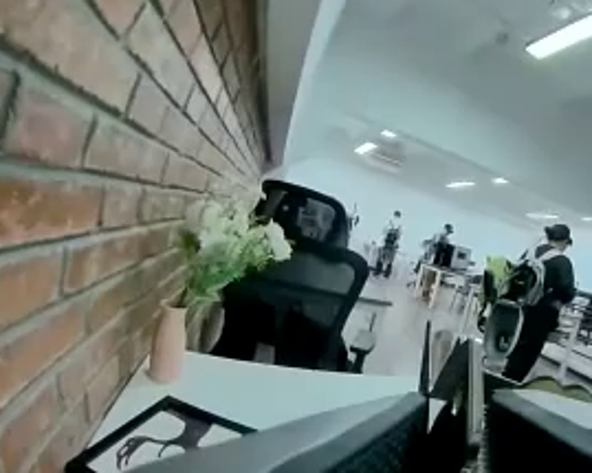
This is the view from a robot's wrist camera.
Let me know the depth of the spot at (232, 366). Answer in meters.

About 0.669 meters.

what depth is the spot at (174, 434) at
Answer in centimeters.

About 42.8 centimeters.

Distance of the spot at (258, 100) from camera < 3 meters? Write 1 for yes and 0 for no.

1

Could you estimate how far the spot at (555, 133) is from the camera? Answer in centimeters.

About 274.7 centimeters.

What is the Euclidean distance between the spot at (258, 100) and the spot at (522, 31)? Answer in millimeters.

About 2312 millimeters.

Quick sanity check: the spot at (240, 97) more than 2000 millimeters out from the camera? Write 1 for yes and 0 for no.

0

